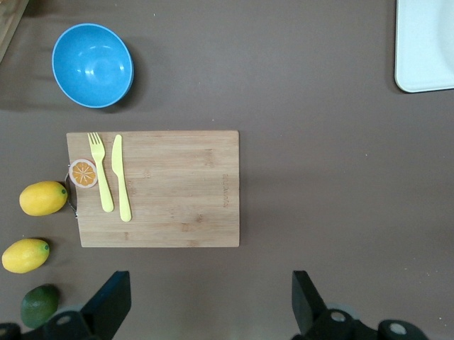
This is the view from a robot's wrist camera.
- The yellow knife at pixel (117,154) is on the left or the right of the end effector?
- Left
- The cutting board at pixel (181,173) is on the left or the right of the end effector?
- Left
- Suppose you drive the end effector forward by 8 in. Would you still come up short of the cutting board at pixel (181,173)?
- Yes
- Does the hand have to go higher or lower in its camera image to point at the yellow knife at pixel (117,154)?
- Up
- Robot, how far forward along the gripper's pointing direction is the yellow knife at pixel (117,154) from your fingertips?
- 14.5 in
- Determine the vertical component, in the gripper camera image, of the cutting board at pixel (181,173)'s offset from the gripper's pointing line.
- 1.1 in up
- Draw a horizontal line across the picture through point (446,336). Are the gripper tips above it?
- Yes
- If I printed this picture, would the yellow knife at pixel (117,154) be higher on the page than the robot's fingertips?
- Yes
